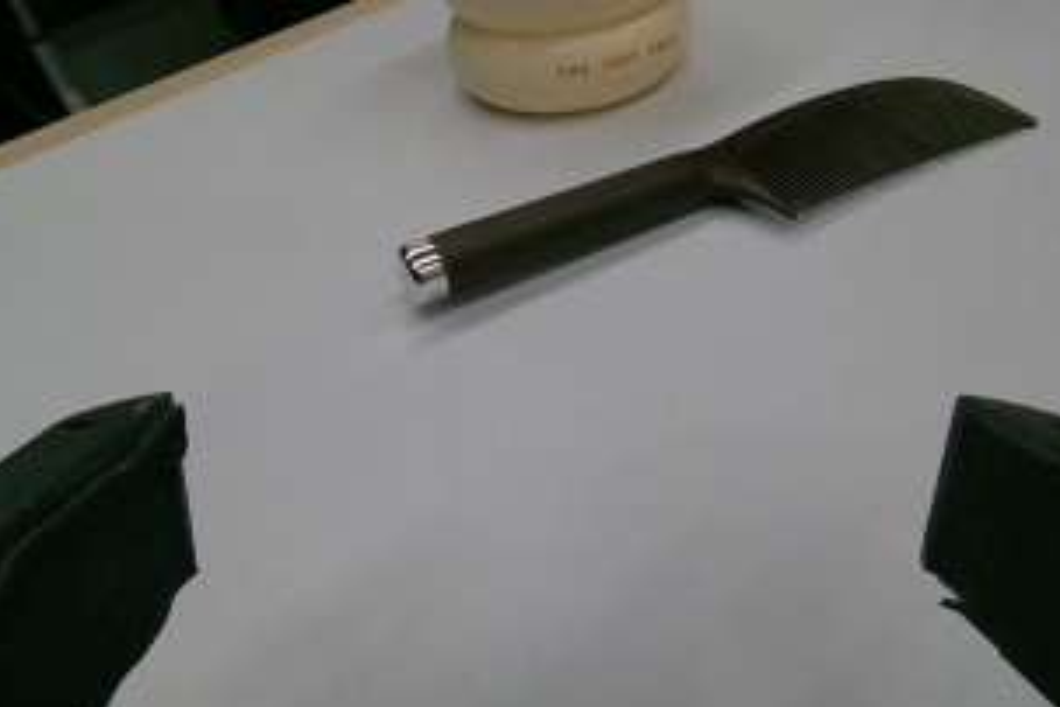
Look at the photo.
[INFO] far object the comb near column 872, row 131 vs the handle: The comb.
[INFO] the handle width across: 0.8 in.
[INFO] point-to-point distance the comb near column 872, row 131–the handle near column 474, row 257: 5.8 in.
